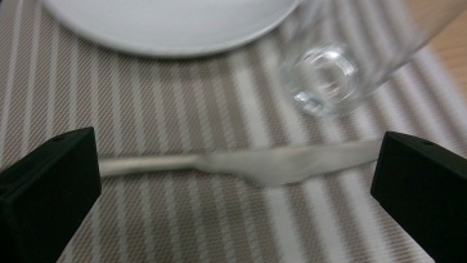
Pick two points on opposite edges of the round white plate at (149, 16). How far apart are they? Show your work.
True span ~ 14.8 cm
Edges: (54, 16), (286, 16)
Span in pixels = 286 - 54 = 232 px
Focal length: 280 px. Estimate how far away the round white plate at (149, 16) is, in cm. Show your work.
Distance = focal length * true span / span in pixels = 280 * 14.8 / 232 = 17.9 cm
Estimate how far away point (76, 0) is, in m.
0.188
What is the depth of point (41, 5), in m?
0.202
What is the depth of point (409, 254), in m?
0.143
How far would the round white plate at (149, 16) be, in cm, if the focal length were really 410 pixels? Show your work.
Distance = focal length * true span / span in pixels = 410 * 14.8 / 232 = 26.2 cm
